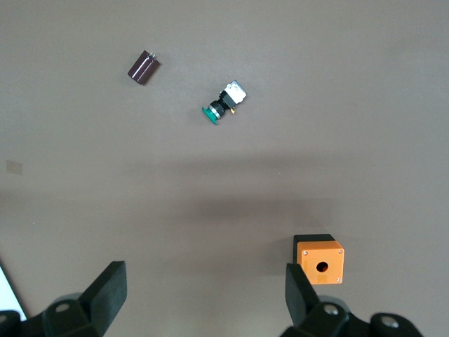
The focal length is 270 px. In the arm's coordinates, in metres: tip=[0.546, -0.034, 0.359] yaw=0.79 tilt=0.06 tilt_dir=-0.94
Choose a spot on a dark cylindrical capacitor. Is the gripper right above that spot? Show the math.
Dark cylindrical capacitor: pixel (145, 66)
Where the gripper would land: (220, 168)
Error right in the picture ≈ -0.124 m
Error up in the picture ≈ 0.182 m
Picture right, in the arm's axes = (cos(yaw), sin(yaw)) = (cos(0.79), sin(0.79)) = (0.704, 0.710)
Picture up, in the arm's axes = (-sin(yaw), cos(yaw)) = (-0.710, 0.704)
Move = error right · picture right + error up · picture up = -0.124 · (0.704, 0.710) + 0.182 · (-0.710, 0.704) = (-0.217, 0.040) m
Goal = tip + move = (0.546, -0.034) + (-0.217, 0.040) = (0.329, 0.006) m
Length of the move = √((-0.217)² + 0.040²) = 0.221 m
Lined up (within 0.02 m)? 0.221 ≥ 0.02, so no
